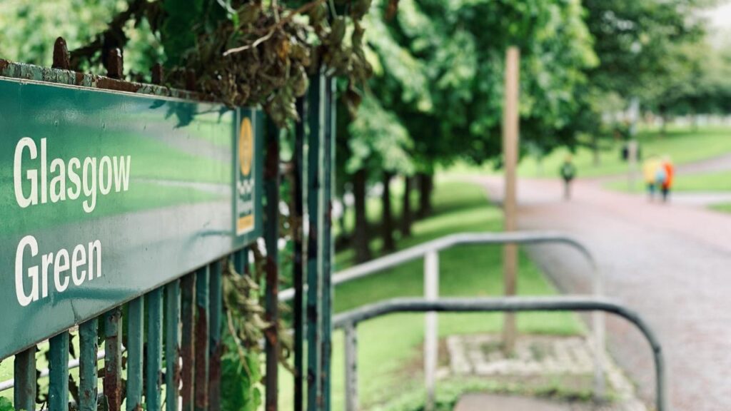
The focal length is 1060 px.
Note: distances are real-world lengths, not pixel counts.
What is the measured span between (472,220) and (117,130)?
22.8 m

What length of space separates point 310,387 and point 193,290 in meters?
0.93

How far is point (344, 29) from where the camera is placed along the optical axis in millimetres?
3045

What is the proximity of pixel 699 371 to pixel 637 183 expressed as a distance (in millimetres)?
36240

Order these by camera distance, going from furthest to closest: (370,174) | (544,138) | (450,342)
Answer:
(544,138) > (370,174) > (450,342)

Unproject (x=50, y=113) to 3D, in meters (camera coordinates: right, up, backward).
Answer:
(-0.48, 0.14, -1.59)

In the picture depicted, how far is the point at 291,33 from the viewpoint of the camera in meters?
3.06

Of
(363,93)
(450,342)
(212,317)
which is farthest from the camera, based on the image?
(450,342)

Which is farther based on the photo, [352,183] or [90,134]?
[352,183]

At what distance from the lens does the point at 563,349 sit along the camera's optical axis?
8.41 metres

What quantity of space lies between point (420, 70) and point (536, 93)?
7.04ft

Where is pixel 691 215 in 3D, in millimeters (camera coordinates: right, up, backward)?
(7479, -238, -24234)

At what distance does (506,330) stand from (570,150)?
41.2 ft

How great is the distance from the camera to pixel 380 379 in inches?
320

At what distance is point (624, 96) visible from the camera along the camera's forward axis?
79.0 feet

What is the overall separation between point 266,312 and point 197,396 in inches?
24.0

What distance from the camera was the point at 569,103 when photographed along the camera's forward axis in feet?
50.1

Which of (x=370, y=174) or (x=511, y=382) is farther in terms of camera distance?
(x=370, y=174)

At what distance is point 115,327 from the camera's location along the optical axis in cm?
191

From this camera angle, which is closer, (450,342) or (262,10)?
(262,10)

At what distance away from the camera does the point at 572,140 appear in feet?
64.8

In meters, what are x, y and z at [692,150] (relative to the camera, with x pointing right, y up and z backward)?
(18.89, 3.20, -61.06)

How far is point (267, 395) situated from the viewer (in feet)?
10.1
